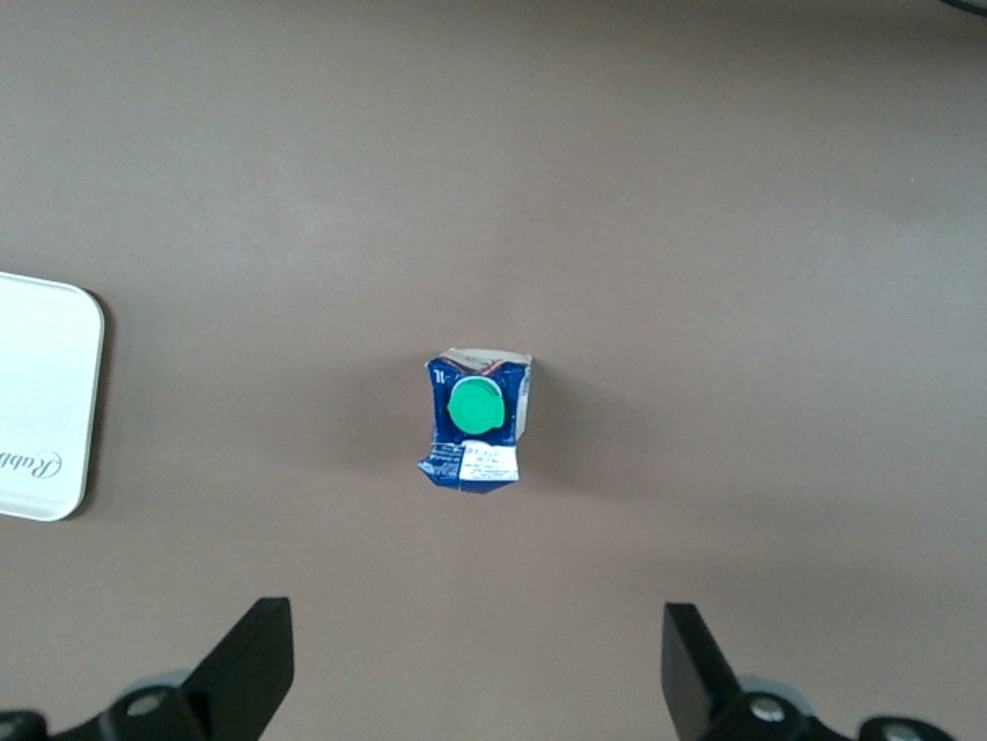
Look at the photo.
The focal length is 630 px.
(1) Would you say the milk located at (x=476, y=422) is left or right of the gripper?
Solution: Left.
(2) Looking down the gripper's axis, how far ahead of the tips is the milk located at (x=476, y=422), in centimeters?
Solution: 22 centimeters.
